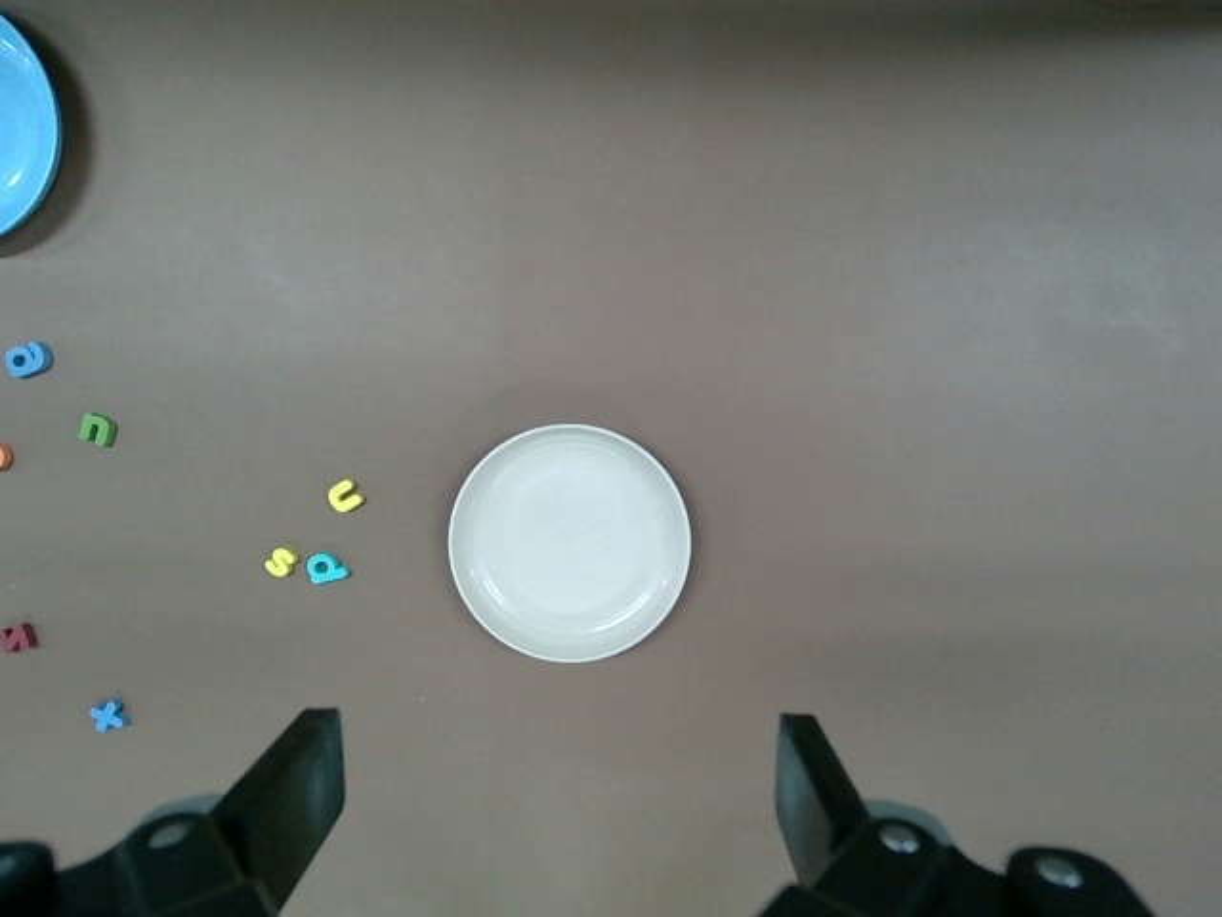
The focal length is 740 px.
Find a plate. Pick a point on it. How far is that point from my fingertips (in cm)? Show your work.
Where the fingertips would meet: pixel (567, 730), depth: about 16.4 cm
Plate: pixel (569, 530), depth: about 62.0 cm
Forward = object depth - fingertip depth = 62.0 - 16.4 = 45.6 cm
Right of the fingertips: about -2.7 cm
Down from the fingertips: about -0.2 cm
Total distance = sqrt(forward^2 + right^2 + down^2) = sqrt(45.6^2 + (-2.7)^2 + (-0.2)^2) = 45.7 cm
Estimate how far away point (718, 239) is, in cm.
60.2
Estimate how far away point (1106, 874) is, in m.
0.096
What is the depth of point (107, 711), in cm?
64.4
